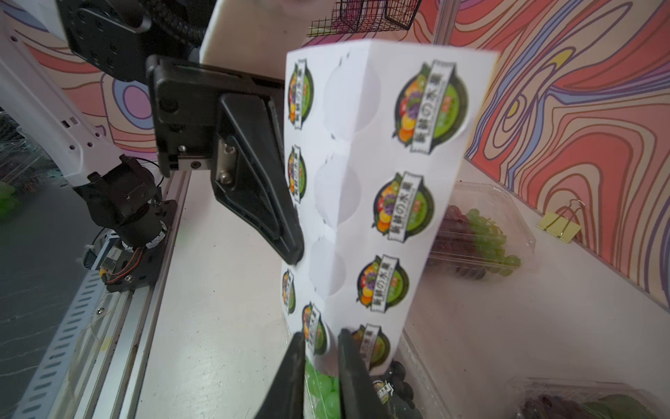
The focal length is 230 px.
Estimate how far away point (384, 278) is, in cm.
8.6
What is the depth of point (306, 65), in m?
0.087
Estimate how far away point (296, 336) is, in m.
0.088
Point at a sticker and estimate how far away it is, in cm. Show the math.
Position in the image: (431, 105)
Endpoints: (406, 84), (457, 129)
Apparent span = sqrt((457 - 406)**2 + (129 - 84)**2) = 68 px
Real span ~ 1.9 cm
Depth = focal length * real span / apparent span = 230 * 1.9 / 68 = 6.4 cm
